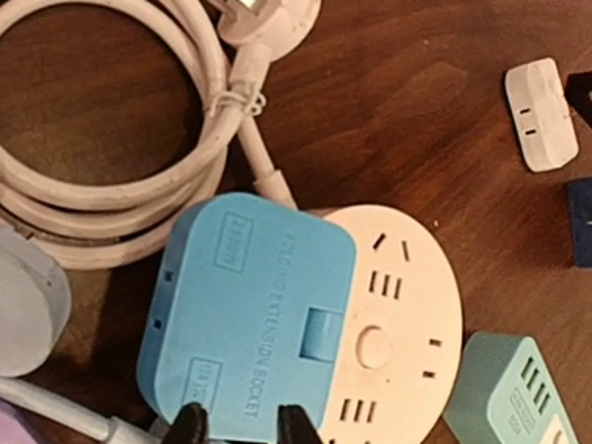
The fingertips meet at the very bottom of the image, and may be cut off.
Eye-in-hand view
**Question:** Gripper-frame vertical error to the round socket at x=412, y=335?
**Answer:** down 4.7cm

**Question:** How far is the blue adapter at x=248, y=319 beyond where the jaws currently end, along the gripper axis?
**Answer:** about 3.8cm

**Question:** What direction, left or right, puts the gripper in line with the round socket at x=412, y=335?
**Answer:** right

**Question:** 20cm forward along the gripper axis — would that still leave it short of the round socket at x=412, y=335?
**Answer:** no

